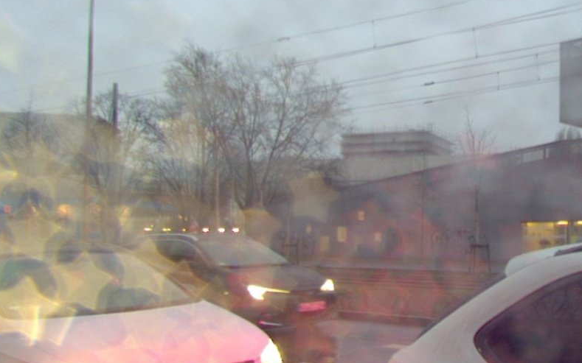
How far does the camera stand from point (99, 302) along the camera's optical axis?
634cm

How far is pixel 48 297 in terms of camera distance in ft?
23.4

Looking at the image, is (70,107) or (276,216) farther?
(70,107)

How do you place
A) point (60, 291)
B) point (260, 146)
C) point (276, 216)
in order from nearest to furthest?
point (60, 291) < point (276, 216) < point (260, 146)

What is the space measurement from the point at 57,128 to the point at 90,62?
58.7 meters

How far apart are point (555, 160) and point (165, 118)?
35394 mm

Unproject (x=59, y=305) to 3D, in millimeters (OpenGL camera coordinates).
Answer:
(-1812, -977, -6232)

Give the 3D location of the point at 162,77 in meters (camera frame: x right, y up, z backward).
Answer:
(-12.88, 10.43, -80.56)

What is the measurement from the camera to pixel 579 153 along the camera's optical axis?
42199mm

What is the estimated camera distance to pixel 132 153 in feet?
224

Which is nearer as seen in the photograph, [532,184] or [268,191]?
[532,184]

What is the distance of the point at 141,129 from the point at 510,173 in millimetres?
34614

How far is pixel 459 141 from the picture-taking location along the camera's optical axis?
25836 mm

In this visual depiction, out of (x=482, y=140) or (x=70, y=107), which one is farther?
(x=70, y=107)

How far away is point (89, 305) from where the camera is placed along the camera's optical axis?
632 cm

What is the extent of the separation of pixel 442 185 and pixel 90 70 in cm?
3400

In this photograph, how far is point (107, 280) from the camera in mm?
6592

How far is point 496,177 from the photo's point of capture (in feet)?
154

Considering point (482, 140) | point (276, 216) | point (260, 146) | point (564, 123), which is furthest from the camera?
point (260, 146)

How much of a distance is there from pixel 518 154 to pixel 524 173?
3.95 ft

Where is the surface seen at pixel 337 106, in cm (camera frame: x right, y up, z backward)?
(509, 771, -7850)

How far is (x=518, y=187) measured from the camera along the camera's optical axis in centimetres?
4563

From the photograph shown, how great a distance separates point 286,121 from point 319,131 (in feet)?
11.9
